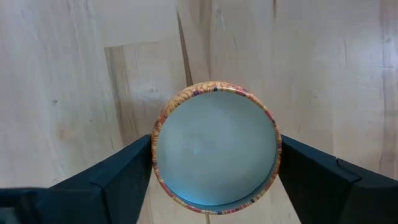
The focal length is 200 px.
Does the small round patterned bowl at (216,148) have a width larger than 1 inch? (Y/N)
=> Y.
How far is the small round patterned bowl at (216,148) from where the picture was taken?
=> 97 millimeters.
